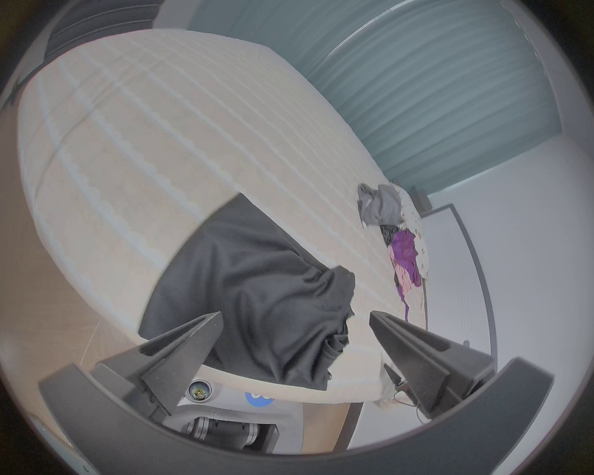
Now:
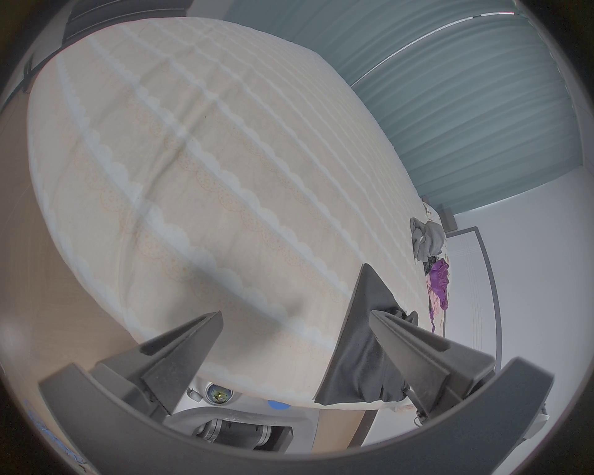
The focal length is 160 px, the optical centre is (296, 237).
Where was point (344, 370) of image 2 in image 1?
[171, 301]
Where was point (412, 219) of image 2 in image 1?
[361, 185]
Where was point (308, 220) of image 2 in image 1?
[162, 150]
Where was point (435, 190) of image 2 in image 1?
[405, 171]
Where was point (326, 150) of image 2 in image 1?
[217, 106]
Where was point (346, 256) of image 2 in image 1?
[206, 183]
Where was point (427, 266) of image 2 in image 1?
[388, 237]
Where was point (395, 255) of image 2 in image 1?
[315, 206]
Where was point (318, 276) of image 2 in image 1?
[157, 192]
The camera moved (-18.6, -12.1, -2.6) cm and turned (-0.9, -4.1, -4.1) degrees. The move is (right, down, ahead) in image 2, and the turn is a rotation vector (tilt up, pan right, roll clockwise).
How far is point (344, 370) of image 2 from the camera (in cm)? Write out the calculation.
Match in image 1: (171, 301)
Lens distortion: too large to triangulate
Depth ≈ 16.9 cm
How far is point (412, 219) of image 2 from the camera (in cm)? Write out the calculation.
Match in image 1: (361, 185)
Lens distortion: too large to triangulate
Depth ≈ 60.2 cm
